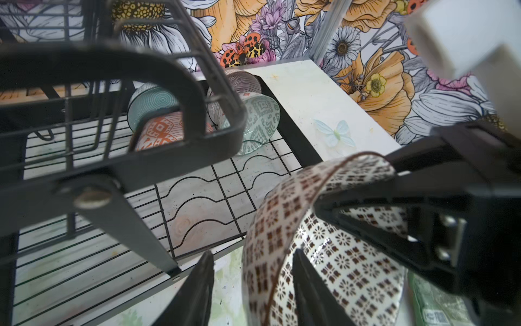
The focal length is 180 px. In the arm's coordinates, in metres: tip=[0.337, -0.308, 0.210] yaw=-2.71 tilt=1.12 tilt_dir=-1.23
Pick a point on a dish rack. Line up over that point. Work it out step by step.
Dish rack: at (80, 186)
Spot straight below the gripper: (252, 262)
Error right in the picture: about -0.056 m
Error up in the picture: about 0.007 m
Picture right, in the arm's axes = (cos(yaw), sin(yaw)) = (cos(-2.71), sin(-2.71)) = (-0.908, -0.418)
Picture up, in the arm's axes = (-sin(yaw), cos(yaw)) = (0.418, -0.908)
Move = error right * picture right + error up * picture up = -0.056 * (-0.908, -0.418) + 0.007 * (0.418, -0.908) = (0.054, 0.017) m
New position = tip + move = (0.337, -0.308) + (0.054, 0.017) = (0.391, -0.291) m
Length of the move = sqrt(0.054^2 + 0.017^2) = 0.057 m
Lined up before moving (within 0.02 m)? 0.057 >= 0.02, so no
